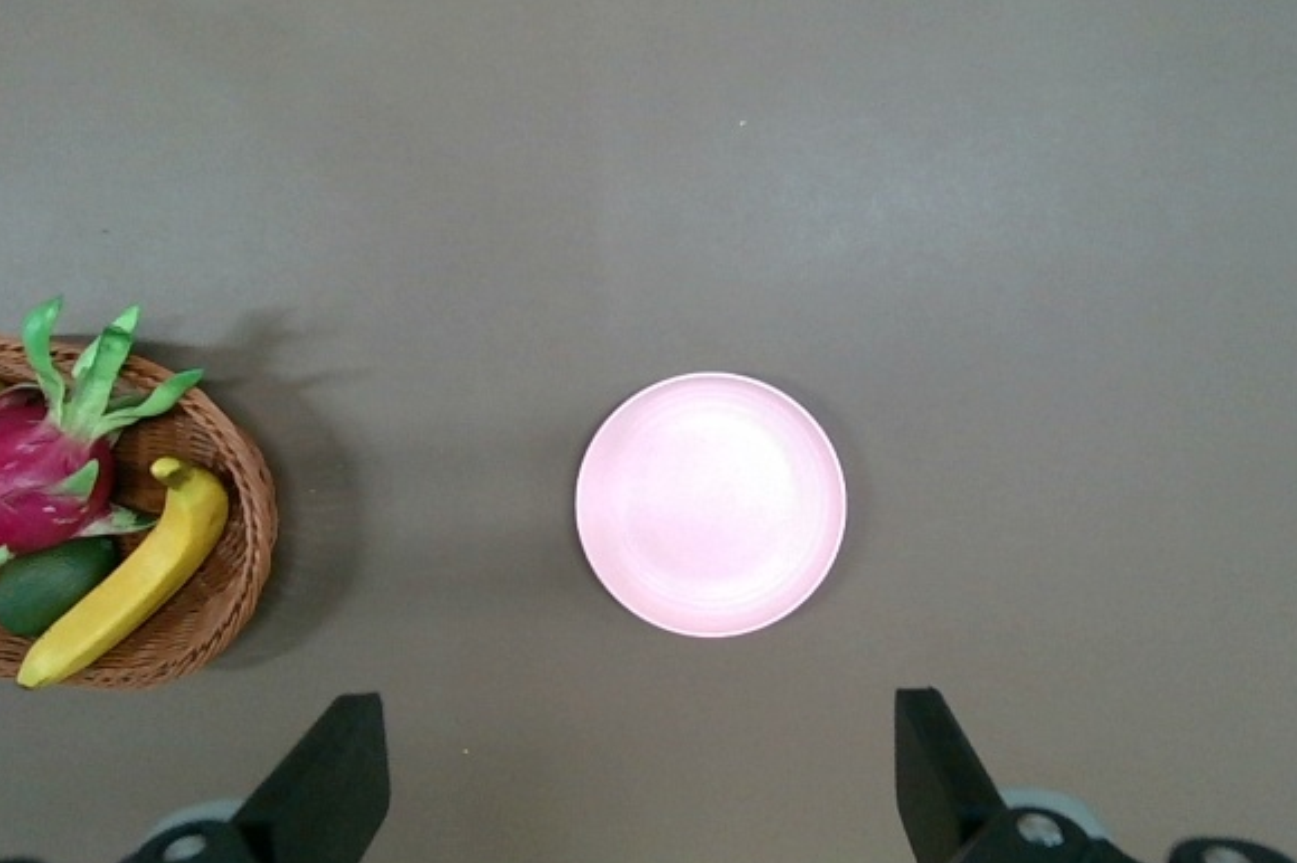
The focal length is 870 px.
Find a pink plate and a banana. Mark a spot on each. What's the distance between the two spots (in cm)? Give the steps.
Pink plate: at (707, 506), depth ≈ 64.3 cm
Banana: at (128, 577), depth ≈ 60.4 cm
Gap across the image ≈ 41.1 cm
Depth gap = 64.3 − 60.4 = 3.9 cm
Total distance = √(gap across the image² + depth gap²) = √(41.1² + 3.9²) = 41.3 cm
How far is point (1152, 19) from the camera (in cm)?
60.8
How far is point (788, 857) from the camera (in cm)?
67.9
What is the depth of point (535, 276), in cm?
63.8
